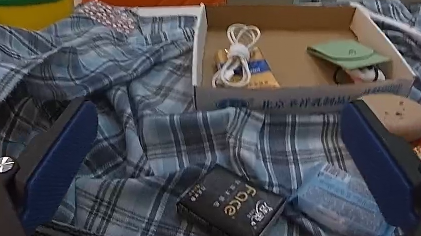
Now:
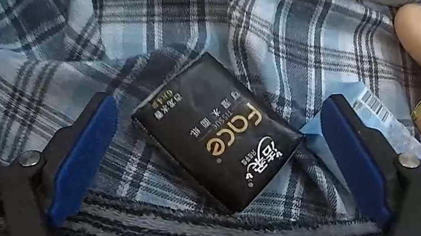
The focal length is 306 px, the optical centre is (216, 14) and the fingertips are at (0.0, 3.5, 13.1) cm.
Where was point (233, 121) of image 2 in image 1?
[238, 195]
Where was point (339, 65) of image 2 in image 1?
[312, 158]
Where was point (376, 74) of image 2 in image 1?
[341, 157]
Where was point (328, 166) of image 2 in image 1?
[311, 216]
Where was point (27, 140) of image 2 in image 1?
[106, 228]
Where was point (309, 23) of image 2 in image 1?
[284, 138]
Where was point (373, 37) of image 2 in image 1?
[336, 134]
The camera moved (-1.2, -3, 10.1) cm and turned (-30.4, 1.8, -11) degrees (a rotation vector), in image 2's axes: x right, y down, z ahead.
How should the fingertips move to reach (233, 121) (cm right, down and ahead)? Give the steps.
Match in image 1: (238, 195)
Lens distortion: too large to triangulate
Estimated depth ≈ 12.5 cm
Right of the camera ≈ 0.7 cm
Down from the camera ≈ 4.6 cm
From the fingertips = (right, down, depth) − fingertips = (0.7, 4.6, 12.5) − (0.0, 3.5, 13.1) = (0.7, 1.1, -0.6) cm
Would the fingertips close on that exact spot? yes
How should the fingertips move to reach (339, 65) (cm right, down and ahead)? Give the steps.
Match in image 1: (312, 158)
Lens distortion: too large to triangulate
Estimated depth ≈ 17.7 cm
Right of the camera ≈ 7.6 cm
Down from the camera ≈ 3.1 cm
From the fingertips = (right, down, depth) − fingertips = (7.6, 3.1, 17.7) − (0.0, 3.5, 13.1) = (7.6, -0.4, 4.6) cm
Would the fingertips close on that exact spot? no
